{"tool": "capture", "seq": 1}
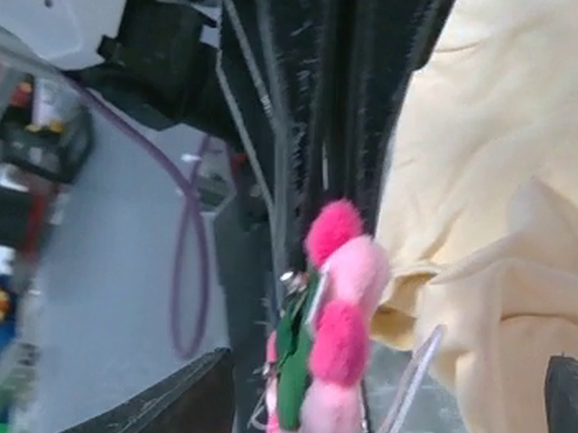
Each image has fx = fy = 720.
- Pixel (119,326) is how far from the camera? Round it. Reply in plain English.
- Maybe 28 inches.
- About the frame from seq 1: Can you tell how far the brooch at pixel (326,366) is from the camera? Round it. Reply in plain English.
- It's 5 inches away.
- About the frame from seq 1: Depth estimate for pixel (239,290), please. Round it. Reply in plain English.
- I'd estimate 21 inches.
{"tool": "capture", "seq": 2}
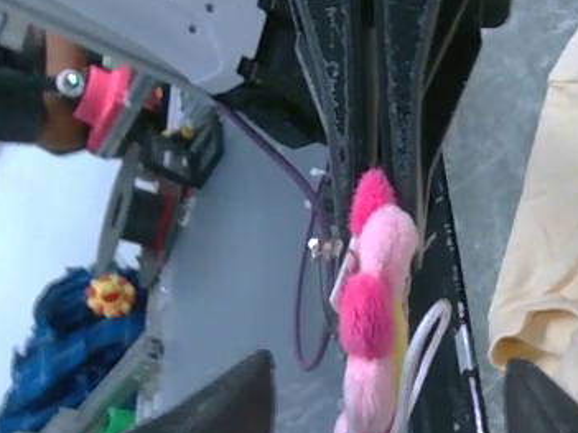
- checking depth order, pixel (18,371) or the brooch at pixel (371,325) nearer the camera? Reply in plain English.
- The brooch at pixel (371,325), I think.
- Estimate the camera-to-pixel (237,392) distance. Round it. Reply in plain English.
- The camera is 5 inches from pixel (237,392).
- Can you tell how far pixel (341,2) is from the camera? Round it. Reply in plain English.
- Pixel (341,2) sits about 6 inches away.
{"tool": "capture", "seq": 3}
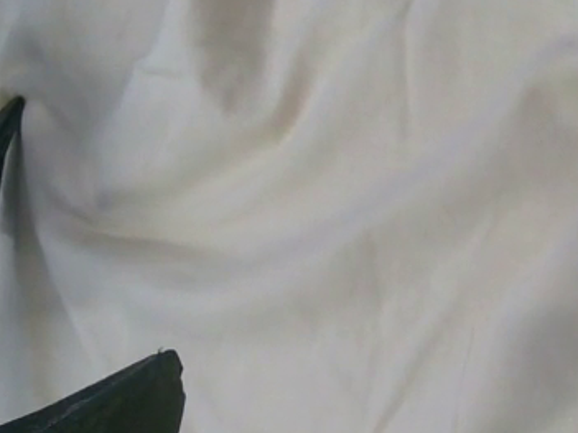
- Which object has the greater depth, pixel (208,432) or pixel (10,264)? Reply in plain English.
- Pixel (10,264) is the more distant one.
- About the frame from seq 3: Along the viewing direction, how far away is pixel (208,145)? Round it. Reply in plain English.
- I'd say 12 inches.
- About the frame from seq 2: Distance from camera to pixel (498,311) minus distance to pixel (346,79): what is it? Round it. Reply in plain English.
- 9 inches, approximately.
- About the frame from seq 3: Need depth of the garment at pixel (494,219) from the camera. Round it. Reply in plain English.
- The depth is 8 inches.
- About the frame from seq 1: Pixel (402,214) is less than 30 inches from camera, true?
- yes
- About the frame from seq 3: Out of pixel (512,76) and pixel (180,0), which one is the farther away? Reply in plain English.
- I'd go with pixel (180,0).
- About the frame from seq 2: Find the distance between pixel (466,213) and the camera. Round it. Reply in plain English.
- Estimated at 19 inches.
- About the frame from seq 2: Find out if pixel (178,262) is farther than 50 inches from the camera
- no
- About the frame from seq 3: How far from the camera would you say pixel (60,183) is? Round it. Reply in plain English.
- The camera is 16 inches from pixel (60,183).
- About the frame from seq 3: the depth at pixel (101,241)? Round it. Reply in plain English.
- Looks like 15 inches.
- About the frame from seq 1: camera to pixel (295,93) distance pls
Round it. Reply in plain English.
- About 6 inches from the camera.
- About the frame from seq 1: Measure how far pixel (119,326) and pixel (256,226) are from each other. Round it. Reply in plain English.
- Straight line: 9 inches.
